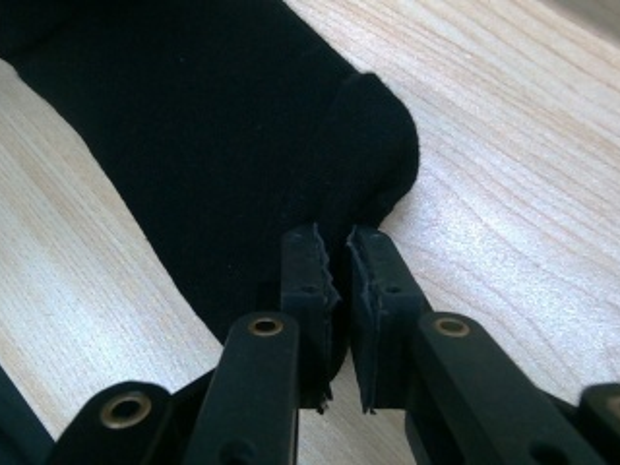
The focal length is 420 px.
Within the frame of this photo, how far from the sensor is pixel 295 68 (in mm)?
116

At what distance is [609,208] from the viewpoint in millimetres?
113

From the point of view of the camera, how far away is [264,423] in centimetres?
4.9

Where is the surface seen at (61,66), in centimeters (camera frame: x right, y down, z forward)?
(-8.8, -5.9, 14.5)

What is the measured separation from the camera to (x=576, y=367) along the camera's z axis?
109 millimetres

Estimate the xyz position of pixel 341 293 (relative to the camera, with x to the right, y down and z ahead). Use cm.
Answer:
(0.7, 1.4, 9.4)

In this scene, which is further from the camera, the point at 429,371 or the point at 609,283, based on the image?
the point at 609,283

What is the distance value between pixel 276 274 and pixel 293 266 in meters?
0.021

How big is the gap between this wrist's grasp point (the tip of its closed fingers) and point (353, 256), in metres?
0.025

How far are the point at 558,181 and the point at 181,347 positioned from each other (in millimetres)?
120

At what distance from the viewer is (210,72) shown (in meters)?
0.124

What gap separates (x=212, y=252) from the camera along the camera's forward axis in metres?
0.112

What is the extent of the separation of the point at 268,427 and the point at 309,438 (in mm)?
79

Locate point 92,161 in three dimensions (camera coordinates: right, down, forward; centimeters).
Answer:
(-7.7, -2.5, 14.6)

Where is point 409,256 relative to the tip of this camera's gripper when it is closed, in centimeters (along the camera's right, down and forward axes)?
(2.3, 0.0, 0.8)

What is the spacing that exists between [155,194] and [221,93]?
0.036 meters

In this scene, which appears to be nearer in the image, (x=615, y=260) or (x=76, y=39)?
(x=615, y=260)

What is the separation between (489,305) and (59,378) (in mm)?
136

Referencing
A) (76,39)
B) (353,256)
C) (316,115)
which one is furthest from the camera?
(76,39)

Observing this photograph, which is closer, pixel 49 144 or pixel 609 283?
pixel 609 283

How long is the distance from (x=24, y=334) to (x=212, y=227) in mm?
86

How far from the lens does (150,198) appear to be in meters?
0.126

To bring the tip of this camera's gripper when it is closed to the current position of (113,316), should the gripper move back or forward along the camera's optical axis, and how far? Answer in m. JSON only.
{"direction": "forward", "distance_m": 0.023}

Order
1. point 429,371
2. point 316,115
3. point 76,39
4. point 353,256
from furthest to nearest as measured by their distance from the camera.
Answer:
point 76,39
point 316,115
point 353,256
point 429,371

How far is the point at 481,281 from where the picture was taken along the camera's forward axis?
0.116 m

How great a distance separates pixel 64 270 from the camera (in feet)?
0.466

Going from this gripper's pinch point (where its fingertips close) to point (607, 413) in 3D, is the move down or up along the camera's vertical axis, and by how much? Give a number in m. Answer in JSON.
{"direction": "down", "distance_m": 0.016}
